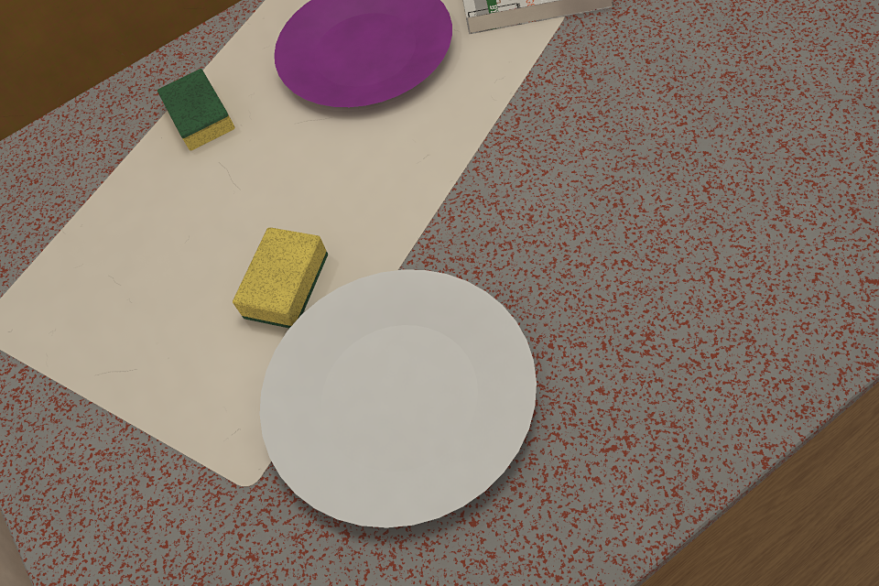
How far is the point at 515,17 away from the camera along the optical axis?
1060 mm

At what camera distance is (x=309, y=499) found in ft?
2.493

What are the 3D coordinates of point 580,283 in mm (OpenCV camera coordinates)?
(144, -10, 861)

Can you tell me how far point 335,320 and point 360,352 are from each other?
45mm

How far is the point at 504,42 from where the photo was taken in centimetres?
105.6

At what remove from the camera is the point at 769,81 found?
0.963 meters

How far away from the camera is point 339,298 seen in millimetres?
871

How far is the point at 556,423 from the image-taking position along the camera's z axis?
30.97 inches

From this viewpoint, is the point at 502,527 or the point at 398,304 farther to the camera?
the point at 398,304

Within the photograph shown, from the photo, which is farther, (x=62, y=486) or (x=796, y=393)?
(x=62, y=486)

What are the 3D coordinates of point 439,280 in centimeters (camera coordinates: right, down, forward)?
(0.0, -1.3, 86.3)

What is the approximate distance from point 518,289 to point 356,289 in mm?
168

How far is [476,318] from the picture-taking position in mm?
840

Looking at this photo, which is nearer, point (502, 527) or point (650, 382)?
point (502, 527)

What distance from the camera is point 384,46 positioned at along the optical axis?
3.538 ft

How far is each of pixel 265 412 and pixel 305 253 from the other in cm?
17.5

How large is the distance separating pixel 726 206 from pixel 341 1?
576 mm
